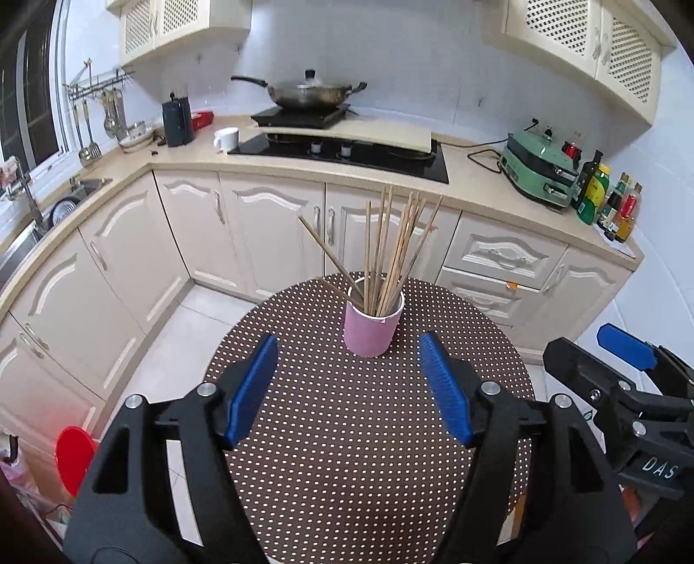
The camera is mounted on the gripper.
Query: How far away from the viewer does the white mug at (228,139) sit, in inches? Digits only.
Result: 31.6
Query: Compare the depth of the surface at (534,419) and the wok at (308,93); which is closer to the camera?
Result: surface at (534,419)
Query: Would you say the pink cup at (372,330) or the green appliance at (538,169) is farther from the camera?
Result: green appliance
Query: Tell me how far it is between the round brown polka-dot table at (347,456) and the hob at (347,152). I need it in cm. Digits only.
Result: 76.6
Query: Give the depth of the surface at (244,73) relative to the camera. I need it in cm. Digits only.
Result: 101.2
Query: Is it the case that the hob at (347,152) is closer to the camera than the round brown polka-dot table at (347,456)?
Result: nope
